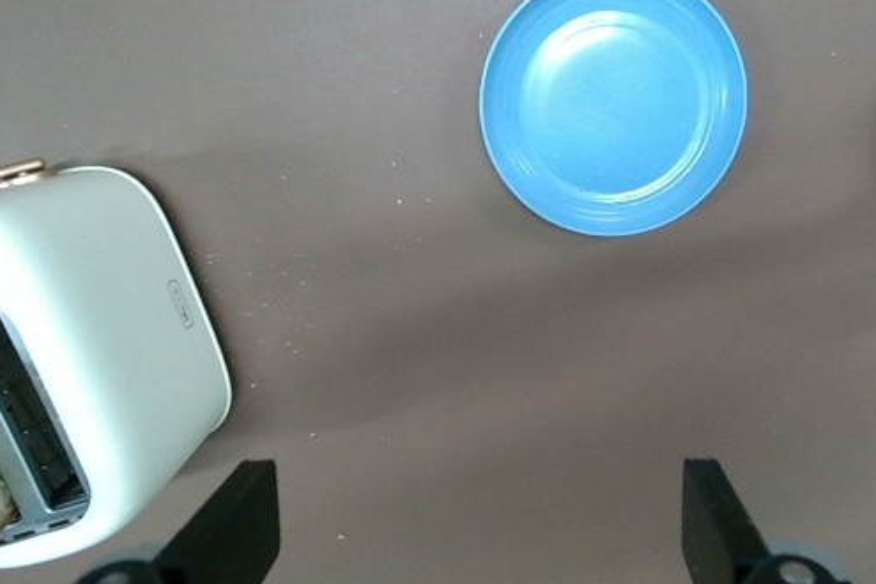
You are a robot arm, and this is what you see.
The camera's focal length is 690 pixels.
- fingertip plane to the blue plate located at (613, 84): 365 millimeters
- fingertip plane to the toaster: 230 millimeters
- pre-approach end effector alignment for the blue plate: right 75 millimeters and up 129 millimeters
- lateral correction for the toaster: left
